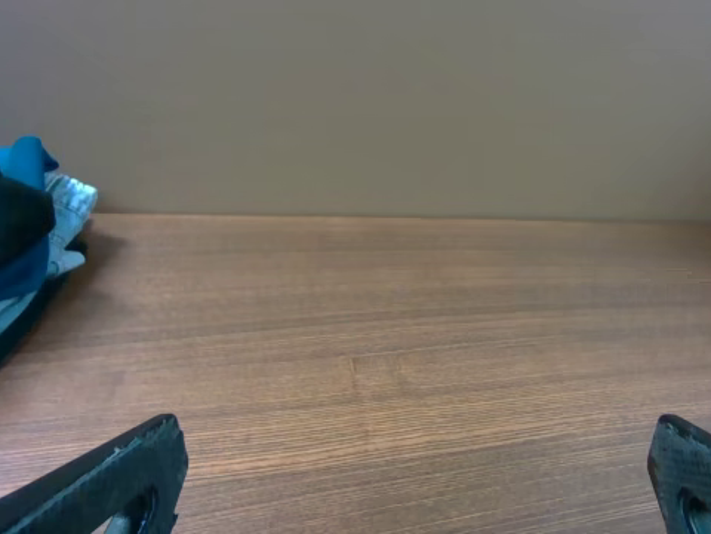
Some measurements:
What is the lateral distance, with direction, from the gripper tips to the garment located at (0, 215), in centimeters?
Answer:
Probably 28.6 centimeters to the left.
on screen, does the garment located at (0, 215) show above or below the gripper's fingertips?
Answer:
In the picture, the garment located at (0, 215) is above the gripper's fingertips.
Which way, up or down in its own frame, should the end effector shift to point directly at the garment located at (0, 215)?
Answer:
The gripper should go down.
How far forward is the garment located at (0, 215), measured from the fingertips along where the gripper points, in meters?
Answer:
0.233 meters forward.
